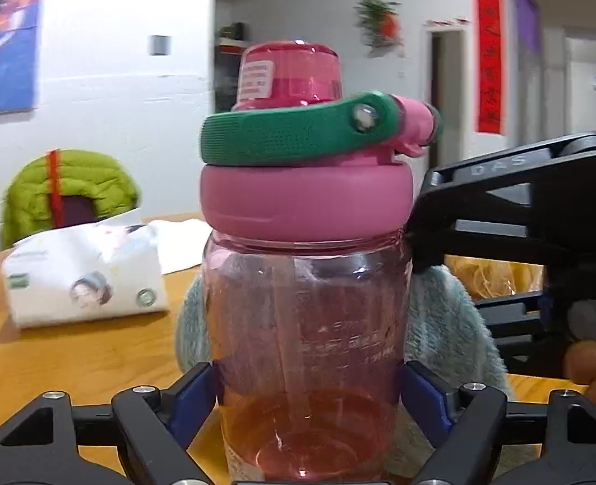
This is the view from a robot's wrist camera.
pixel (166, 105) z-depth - 1663 mm
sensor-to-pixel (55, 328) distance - 335 mm
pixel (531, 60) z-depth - 2733 mm
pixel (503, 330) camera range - 170 mm
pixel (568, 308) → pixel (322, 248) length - 102 mm
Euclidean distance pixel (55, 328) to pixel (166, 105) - 1523 mm
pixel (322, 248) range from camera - 106 mm
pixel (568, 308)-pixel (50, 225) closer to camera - pixel (568, 308)
